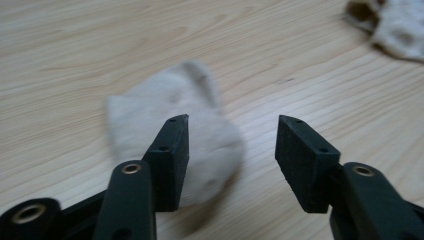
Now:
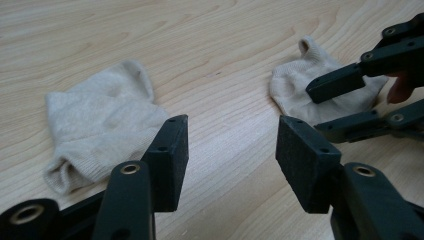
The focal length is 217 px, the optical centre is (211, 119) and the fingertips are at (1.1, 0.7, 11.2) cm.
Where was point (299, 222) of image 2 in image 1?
out of view
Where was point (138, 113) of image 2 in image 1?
[204, 128]
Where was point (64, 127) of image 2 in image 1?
[126, 140]
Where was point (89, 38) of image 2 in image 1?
[145, 33]
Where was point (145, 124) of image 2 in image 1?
[214, 143]
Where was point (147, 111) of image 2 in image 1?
[214, 126]
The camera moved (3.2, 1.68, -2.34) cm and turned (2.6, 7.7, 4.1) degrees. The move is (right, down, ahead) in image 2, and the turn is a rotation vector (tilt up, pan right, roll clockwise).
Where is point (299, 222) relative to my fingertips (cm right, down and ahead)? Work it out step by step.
Same point in image 1: out of view, so can't triangulate
Estimated depth ≈ 13.3 cm
Right of the camera = (x - centre x) * depth / focal length = (299 - 211) * 13.3 / 217 = 5.4 cm
Down from the camera = (y - centre y) * depth / focal length = (222 - 119) * 13.3 / 217 = 6.3 cm
Offset = (right, down, depth) - fingertips = (5.4, 6.3, 13.3) - (1.1, 0.7, 11.2) = (4.3, 5.6, 2.1) cm
If I closed now, would that point be between the fingertips? no
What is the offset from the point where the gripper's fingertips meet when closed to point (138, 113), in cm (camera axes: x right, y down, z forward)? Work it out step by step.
Same point in image 1: (204, 128)
Lens distortion: small
Corrected for the turn = (204, 128) rotated by (-2.6, -7.7, -4.1) degrees = (175, 140)
Shift in x = 175 - 138 = 37 px
Pixels from centre = 175 - 211 = -36 px
Depth = (focal length * move right - pixels from centre * move ahead) / shift = (217 * 3.2 - (-36) * (-2.34)) / 37 = (694.4 - 84.24) / 37 = 610.16 / 37 = 16.5 cm
Right of the camera = (x - centre x) * depth / focal length = (138 - 211) * 16.5 / 217 = -5.6 cm
Down from the camera = (y - centre y) * depth / focal length = (113 - 119) * 16.5 / 217 = -0.5 cm
Offset = (right, down, depth) - fingertips = (-5.6, -0.5, 16.5) - (1.1, 0.7, 11.2) = (-6.7, -1.2, 5.3) cm
If I closed now, would that point be between the fingertips? no
